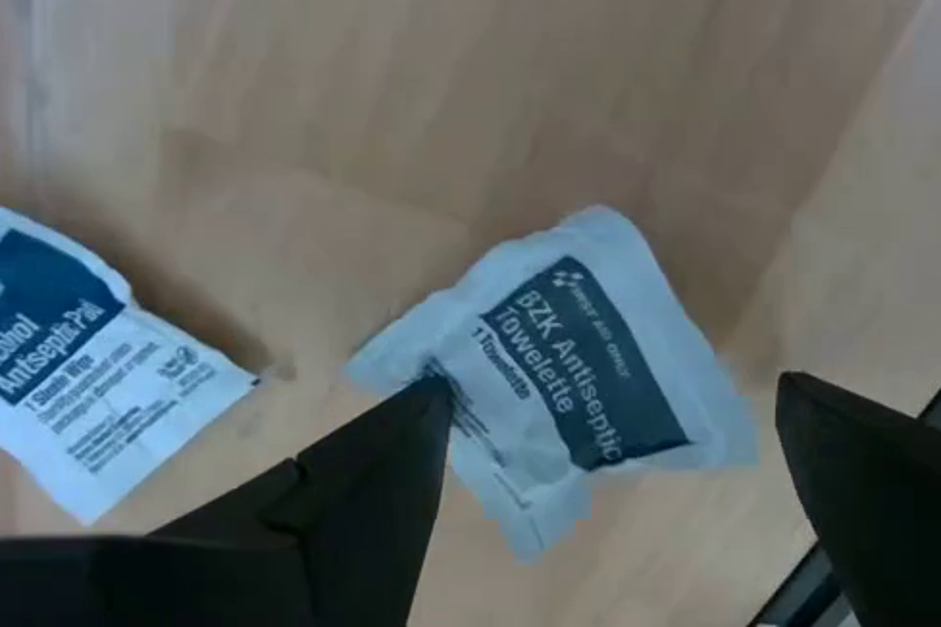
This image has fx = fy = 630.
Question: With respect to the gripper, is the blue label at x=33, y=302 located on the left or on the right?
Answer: left

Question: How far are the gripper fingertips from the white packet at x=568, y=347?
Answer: That's about 1.5 cm.

